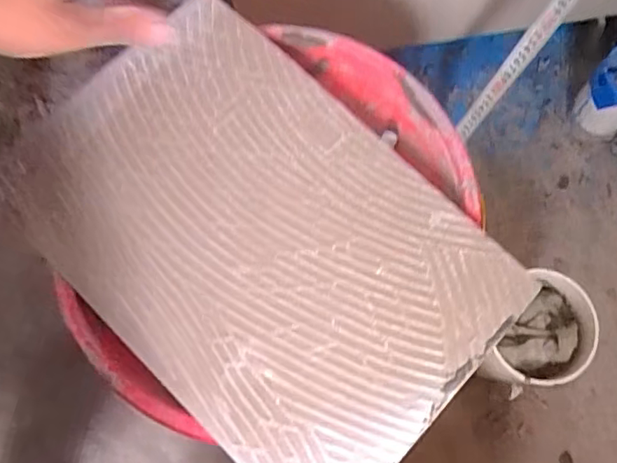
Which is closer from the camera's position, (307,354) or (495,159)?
(307,354)

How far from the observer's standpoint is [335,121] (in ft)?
1.334

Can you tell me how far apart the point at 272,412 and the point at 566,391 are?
0.477 m

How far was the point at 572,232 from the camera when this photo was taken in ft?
2.389

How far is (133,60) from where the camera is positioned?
429 millimetres

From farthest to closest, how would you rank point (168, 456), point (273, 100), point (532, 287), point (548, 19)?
1. point (168, 456)
2. point (548, 19)
3. point (273, 100)
4. point (532, 287)

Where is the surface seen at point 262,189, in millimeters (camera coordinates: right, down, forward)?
(-32, -30, 401)

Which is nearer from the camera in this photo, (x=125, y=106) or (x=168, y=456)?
(x=125, y=106)

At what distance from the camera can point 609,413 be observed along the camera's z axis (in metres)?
0.675

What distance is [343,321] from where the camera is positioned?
1.239 feet

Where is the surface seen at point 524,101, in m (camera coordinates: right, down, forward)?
(0.322, -0.194, 0.792)

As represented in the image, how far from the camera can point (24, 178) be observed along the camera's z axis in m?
0.417

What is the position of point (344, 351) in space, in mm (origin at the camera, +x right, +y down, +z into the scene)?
(25, 80, 373)

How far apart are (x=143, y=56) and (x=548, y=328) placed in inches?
17.02

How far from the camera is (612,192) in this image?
2.396 ft

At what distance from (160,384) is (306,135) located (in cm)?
19.7

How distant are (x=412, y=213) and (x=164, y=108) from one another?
19.7 centimetres

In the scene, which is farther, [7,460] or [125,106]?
[7,460]

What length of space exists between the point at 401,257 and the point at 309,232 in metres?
0.067

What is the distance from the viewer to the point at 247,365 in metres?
0.376

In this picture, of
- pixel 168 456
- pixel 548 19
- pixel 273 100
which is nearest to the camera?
pixel 273 100

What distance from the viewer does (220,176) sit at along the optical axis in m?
0.407

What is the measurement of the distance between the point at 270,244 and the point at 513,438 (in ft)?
1.539
